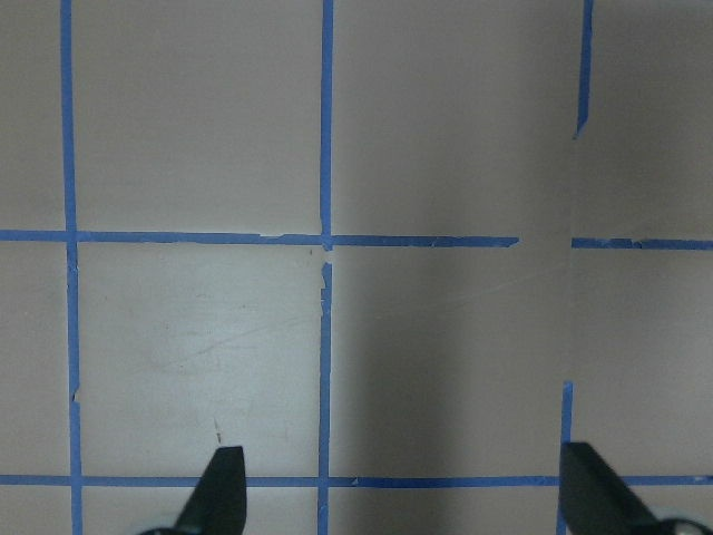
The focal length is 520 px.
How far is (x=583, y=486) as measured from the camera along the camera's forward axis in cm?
13.0

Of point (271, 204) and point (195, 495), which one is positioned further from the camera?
point (271, 204)

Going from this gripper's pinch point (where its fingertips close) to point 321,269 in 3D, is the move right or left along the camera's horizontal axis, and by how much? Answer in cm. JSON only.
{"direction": "left", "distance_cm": 4.9}

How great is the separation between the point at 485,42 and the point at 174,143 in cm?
30.4

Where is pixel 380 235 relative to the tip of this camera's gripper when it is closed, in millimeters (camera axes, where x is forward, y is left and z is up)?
(332, -8, 90)

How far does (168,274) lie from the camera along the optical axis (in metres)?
0.489

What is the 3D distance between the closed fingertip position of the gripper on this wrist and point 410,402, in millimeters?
356

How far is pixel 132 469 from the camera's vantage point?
1.649 feet

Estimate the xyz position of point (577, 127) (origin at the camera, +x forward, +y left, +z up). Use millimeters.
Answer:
(490, -207, 135)

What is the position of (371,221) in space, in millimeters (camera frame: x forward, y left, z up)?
(491, -11, 46)

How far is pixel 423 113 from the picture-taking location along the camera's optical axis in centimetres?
48.5

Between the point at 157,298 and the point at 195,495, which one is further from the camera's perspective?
the point at 157,298

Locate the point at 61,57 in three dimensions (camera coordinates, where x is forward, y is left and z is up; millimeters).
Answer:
(469, 271, 194)

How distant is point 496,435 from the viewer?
511 mm

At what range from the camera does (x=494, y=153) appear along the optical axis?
490 millimetres

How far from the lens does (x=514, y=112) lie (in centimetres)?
48.7

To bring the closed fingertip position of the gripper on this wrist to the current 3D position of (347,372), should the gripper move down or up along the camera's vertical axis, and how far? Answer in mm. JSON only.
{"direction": "down", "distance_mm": 43}

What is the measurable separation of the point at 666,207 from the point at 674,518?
0.316 metres

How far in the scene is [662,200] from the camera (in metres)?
0.498

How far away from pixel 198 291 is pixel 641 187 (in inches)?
17.13

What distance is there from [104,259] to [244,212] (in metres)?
0.139

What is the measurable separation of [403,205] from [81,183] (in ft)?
0.987

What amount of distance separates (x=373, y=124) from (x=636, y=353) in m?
0.341

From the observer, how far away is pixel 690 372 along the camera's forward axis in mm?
513
